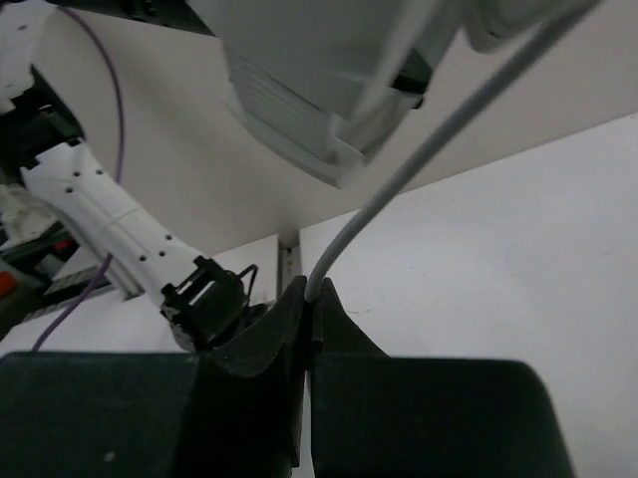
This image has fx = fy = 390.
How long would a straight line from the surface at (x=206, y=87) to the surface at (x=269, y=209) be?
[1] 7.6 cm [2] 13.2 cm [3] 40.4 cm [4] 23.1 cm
[4]
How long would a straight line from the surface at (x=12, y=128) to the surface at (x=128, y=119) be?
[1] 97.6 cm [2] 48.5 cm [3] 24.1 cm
[3]
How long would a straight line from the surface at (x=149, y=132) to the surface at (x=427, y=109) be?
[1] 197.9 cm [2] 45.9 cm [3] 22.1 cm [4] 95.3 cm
[2]
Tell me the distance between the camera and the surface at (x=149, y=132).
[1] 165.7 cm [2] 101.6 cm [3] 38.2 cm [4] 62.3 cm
[4]
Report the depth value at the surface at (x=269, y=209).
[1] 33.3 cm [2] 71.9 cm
[2]
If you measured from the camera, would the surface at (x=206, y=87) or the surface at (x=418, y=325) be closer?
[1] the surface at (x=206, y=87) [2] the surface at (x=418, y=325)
[2]
